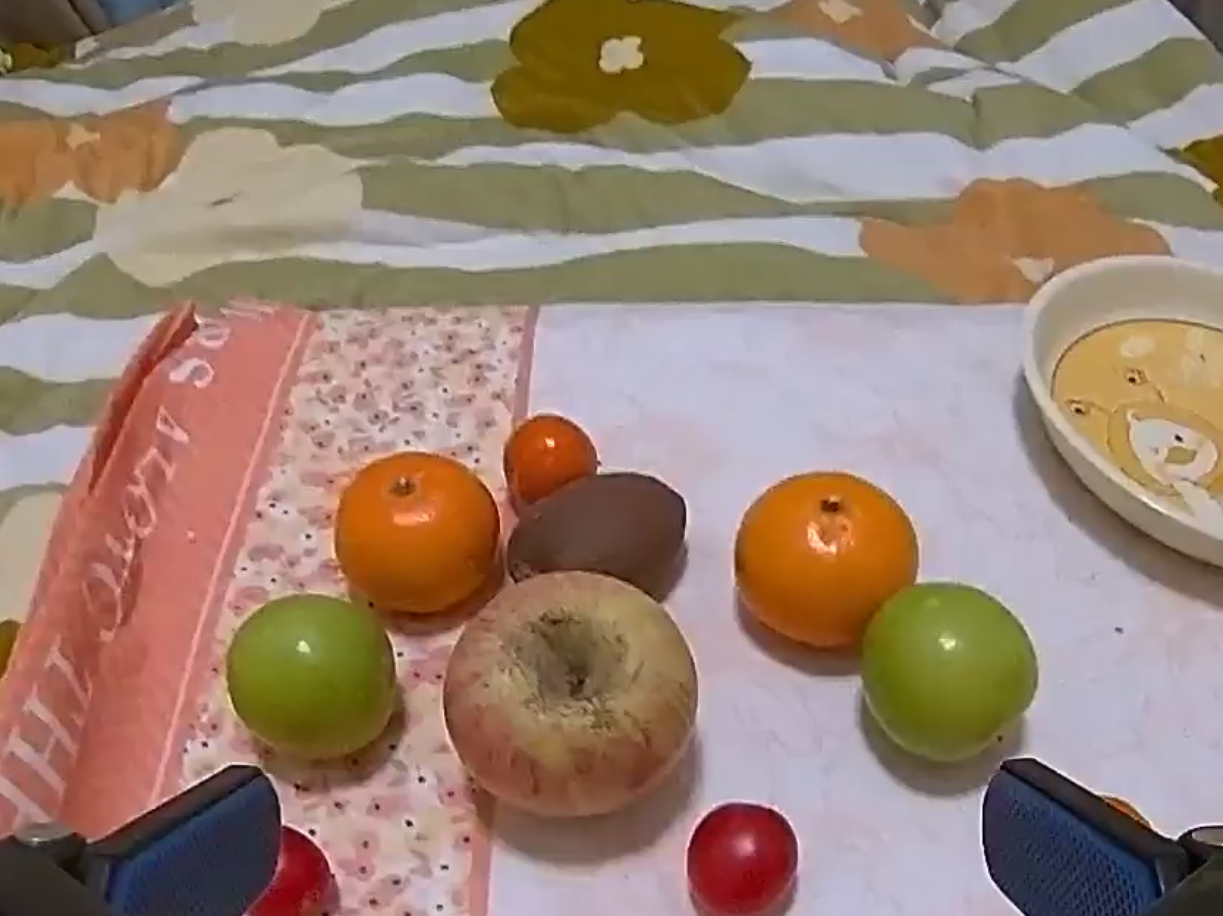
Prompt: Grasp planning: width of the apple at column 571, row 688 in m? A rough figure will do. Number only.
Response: 0.07

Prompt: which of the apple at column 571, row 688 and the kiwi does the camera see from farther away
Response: kiwi

